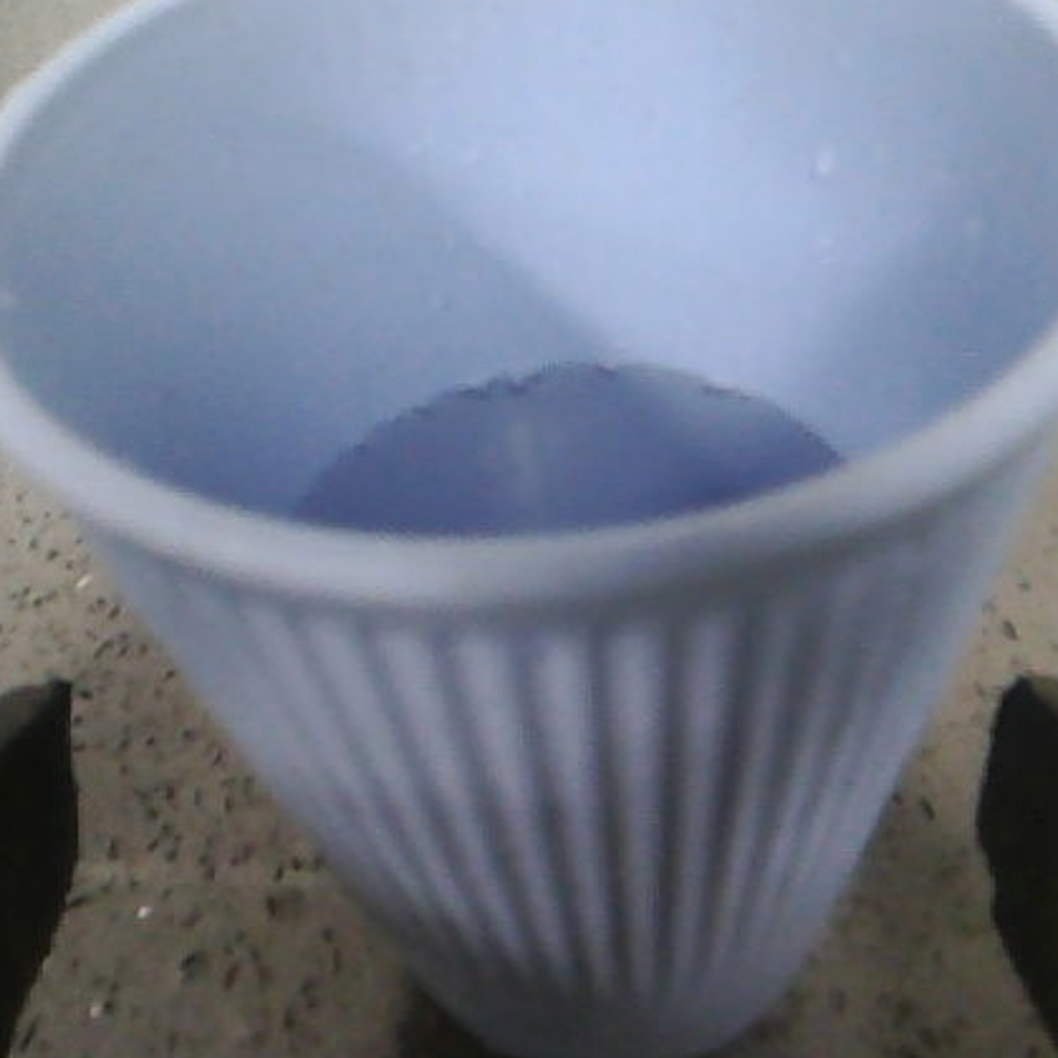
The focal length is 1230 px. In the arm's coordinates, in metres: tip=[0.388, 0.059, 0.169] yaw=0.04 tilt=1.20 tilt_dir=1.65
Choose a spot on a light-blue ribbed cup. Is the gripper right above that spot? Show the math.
Light-blue ribbed cup: at (539, 488)
Going straight down, the gripper lands at: (603, 998)
Gap right in the image ≈ 0.000 m
Gap up in the image ≈ 0.031 m
Image right, in the arm's axes = (cos(yaw), sin(yaw)) = (cos(0.04), sin(0.04)) = (0.999, 0.040)
Image up, in the arm's axes = (-sin(yaw), cos(yaw)) = (-0.040, 0.999)
Move = gap right * image right + gap up * image up = 0.000 * (0.999, 0.040) + 0.031 * (-0.040, 0.999) = (-0.001, 0.031) m
Goal = tip + move = (0.388, 0.059) + (-0.001, 0.031) = (0.387, 0.090) m
Length of the move = sqrt((-0.001)^2 + 0.031^2) = 0.031 m
Lined up (within 0.02 m)? 0.031 >= 0.02, so no
